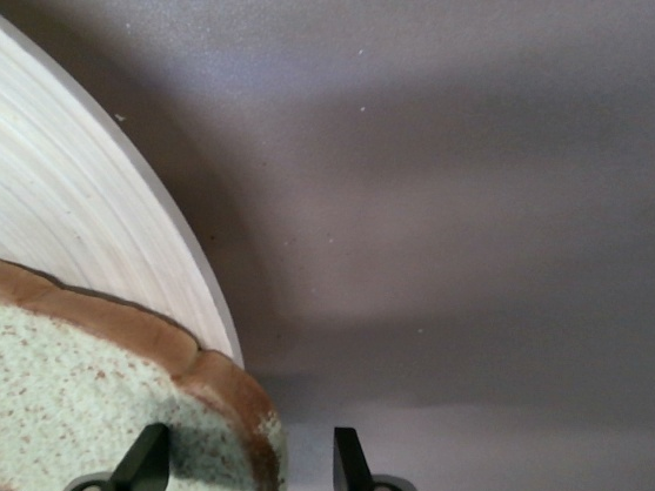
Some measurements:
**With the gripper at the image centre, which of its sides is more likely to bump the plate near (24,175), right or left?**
Left

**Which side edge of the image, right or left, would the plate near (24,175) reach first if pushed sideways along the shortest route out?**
Left

